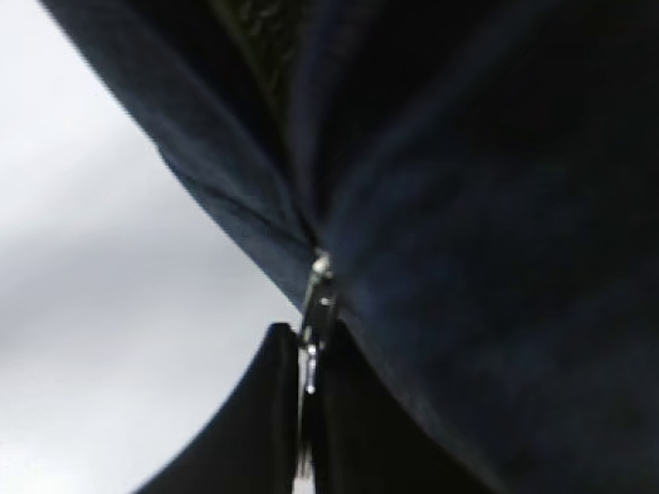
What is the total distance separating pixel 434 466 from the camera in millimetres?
73

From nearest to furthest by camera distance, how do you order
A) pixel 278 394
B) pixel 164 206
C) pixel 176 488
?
pixel 176 488, pixel 278 394, pixel 164 206

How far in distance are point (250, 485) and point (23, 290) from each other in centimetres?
21.6

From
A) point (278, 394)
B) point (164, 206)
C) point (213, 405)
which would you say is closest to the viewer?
point (278, 394)

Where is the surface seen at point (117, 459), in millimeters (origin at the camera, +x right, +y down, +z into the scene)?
(-66, 66, 194)

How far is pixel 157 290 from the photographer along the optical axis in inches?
9.08

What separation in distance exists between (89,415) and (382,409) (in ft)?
0.497

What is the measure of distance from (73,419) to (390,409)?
156mm

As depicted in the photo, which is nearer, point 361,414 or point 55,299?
point 361,414

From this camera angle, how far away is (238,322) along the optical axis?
21.2cm

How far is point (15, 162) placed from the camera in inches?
12.14

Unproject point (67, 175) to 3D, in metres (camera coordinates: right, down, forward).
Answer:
(-0.125, -0.034, 0.290)

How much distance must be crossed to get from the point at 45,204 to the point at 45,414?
11.0 cm

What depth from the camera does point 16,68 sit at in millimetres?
369

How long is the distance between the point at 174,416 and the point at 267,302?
48mm

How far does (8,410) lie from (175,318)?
0.066 m

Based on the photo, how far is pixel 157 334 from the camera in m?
0.219

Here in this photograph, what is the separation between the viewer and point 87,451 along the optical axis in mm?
198

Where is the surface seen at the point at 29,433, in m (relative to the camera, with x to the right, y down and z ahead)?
(-0.101, 0.063, 0.208)

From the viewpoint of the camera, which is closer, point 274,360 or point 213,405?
point 274,360

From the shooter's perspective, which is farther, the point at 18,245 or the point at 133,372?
the point at 18,245

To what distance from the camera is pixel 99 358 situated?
0.219 m

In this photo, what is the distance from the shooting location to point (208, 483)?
69 millimetres
